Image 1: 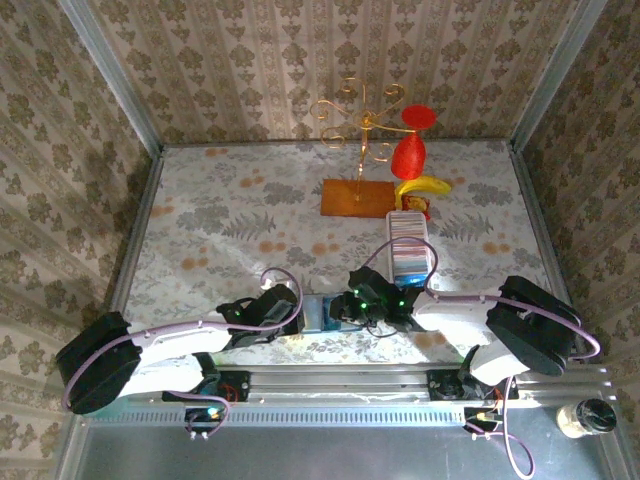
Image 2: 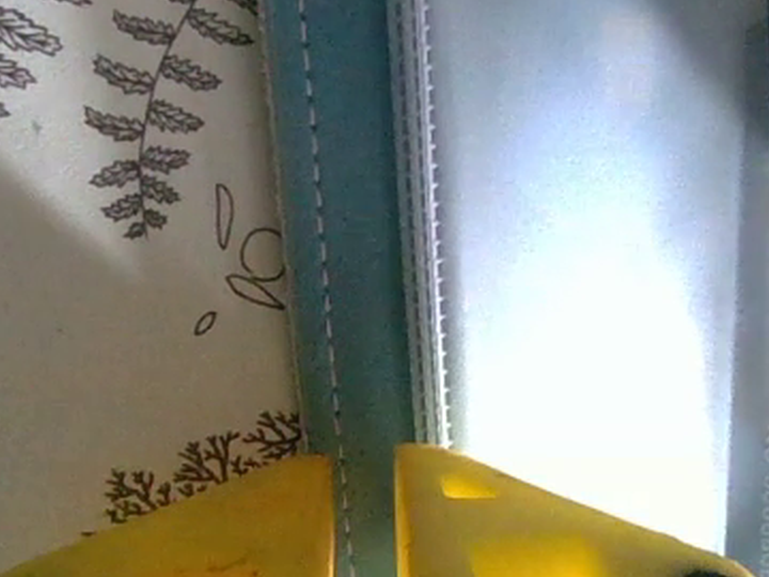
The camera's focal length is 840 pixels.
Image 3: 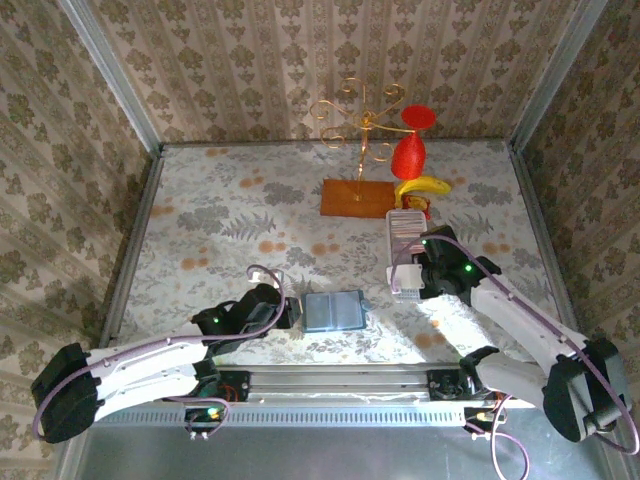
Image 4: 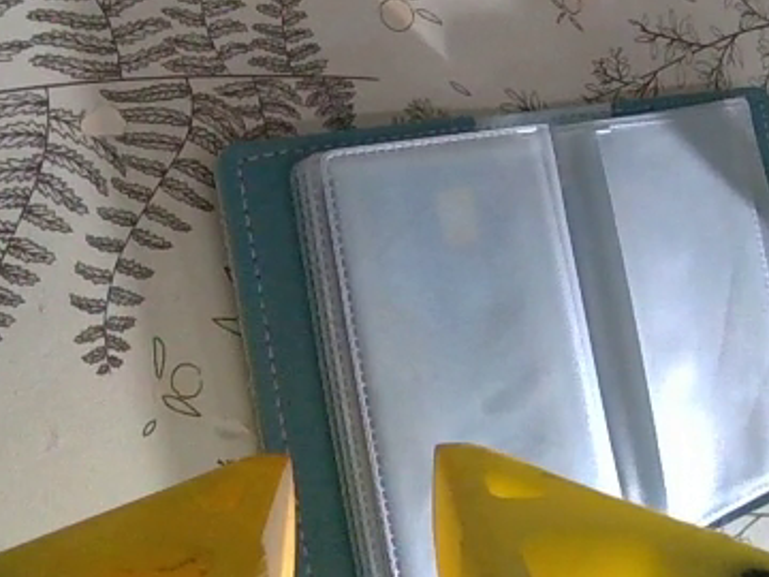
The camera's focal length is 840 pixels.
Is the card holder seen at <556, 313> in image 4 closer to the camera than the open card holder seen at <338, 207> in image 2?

Nope.

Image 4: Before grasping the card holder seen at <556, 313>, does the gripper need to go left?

Nope.

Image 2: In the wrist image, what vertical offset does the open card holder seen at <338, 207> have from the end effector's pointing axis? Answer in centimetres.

Up by 2.9 cm.

